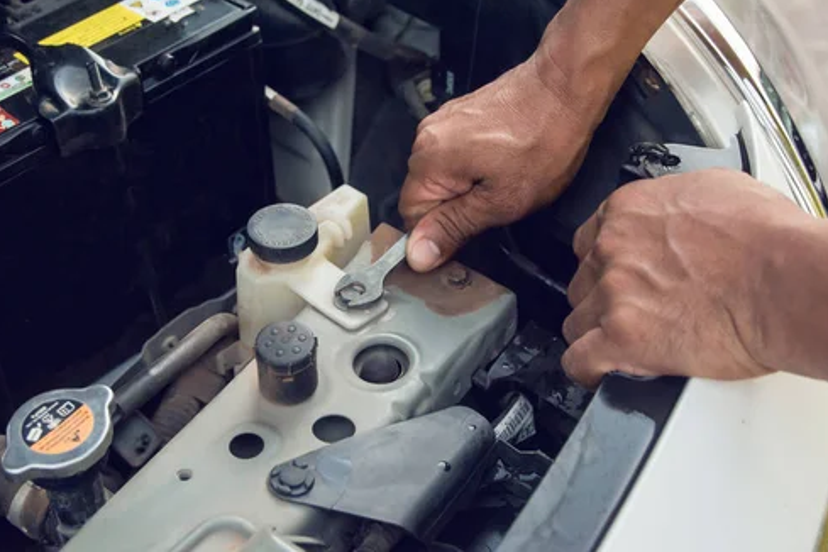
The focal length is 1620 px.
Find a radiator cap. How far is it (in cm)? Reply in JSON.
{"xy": [60, 434], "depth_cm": 80.0}
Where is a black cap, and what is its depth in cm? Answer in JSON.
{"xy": [287, 363], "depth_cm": 84.3}
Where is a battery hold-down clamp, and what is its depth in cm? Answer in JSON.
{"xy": [85, 97], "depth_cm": 92.5}
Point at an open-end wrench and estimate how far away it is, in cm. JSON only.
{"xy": [369, 280], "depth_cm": 92.7}
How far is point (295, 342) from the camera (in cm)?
85.4
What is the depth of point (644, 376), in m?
0.843
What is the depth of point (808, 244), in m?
0.819
